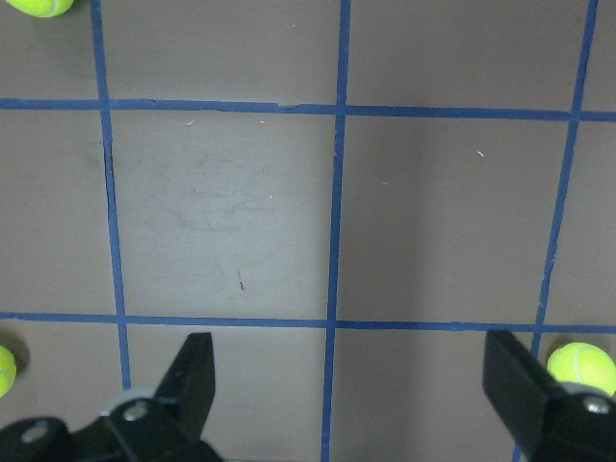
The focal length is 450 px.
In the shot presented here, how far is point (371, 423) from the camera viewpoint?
0.554 m

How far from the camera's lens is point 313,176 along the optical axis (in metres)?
0.476

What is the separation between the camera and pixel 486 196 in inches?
18.98

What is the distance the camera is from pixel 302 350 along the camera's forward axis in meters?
0.528

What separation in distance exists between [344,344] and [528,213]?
0.827 ft

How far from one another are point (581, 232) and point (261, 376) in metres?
0.399

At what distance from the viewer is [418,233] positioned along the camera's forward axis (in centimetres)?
49.2

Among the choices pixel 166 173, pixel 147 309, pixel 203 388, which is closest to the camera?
pixel 203 388

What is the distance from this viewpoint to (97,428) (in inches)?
3.87

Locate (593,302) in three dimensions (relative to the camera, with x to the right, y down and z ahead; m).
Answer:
(0.318, 0.084, 0.515)

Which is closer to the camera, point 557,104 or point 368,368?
point 557,104

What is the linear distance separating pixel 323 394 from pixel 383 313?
0.413 feet

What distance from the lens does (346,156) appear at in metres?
0.470

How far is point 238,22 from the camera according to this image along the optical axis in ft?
1.432

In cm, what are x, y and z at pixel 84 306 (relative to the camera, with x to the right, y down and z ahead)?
(-26.4, 8.8, 51.2)

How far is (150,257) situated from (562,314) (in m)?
0.472

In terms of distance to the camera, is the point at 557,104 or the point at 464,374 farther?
the point at 464,374

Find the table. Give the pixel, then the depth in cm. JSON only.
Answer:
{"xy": [356, 386], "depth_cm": 54.0}
